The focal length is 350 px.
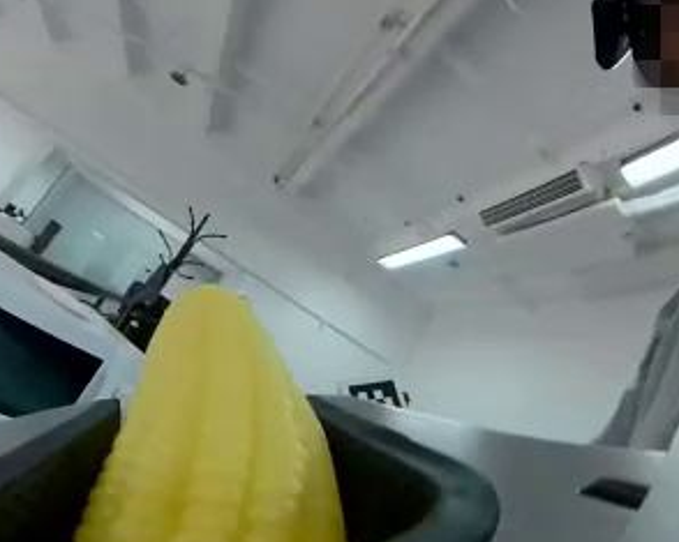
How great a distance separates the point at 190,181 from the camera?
13.625 ft

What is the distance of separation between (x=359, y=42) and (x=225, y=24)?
120.8cm

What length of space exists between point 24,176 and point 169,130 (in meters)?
2.189

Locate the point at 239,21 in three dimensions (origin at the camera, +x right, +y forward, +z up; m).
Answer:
(-0.762, 2.643, 2.286)

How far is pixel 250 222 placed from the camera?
4.428 meters

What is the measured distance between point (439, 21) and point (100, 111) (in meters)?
4.284

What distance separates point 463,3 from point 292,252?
341.4 cm

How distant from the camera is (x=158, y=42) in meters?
3.239

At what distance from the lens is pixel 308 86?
3167mm

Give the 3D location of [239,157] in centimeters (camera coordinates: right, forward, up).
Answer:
(-130.5, 447.4, 155.3)

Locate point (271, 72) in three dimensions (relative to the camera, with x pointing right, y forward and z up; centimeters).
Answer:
(-57.6, 316.5, 199.9)

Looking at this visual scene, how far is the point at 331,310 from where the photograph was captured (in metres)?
4.745

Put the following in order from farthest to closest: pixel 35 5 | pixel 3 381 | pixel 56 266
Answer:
pixel 35 5
pixel 56 266
pixel 3 381

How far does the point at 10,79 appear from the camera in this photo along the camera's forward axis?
3.035 metres

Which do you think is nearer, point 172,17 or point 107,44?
point 172,17

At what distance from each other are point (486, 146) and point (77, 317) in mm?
3067

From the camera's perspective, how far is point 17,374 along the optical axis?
0.382 meters

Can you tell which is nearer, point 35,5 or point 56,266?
point 56,266

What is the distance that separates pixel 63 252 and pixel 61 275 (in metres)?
4.472

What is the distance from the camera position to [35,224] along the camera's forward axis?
4106 millimetres

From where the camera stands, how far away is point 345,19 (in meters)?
2.402

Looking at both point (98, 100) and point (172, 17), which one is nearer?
point (172, 17)

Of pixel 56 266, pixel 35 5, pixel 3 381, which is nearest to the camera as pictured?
pixel 3 381
